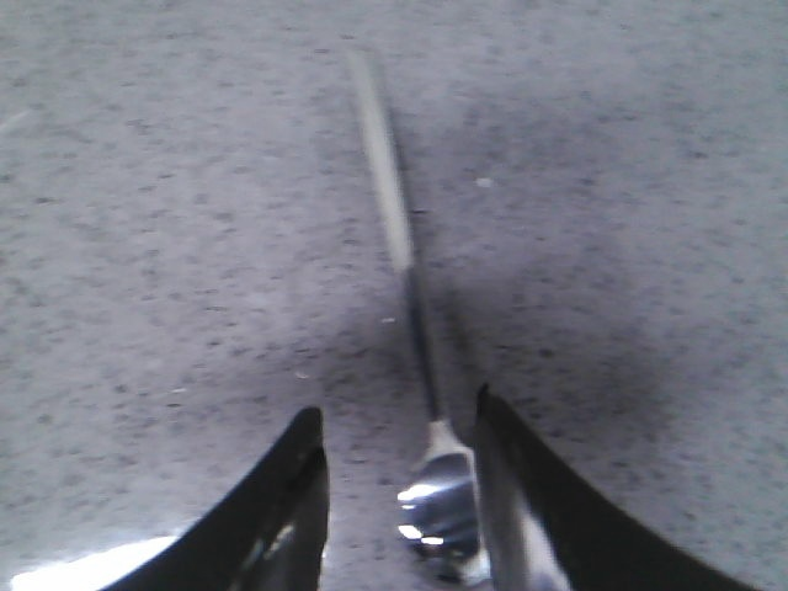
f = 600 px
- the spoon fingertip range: 3.6 inches
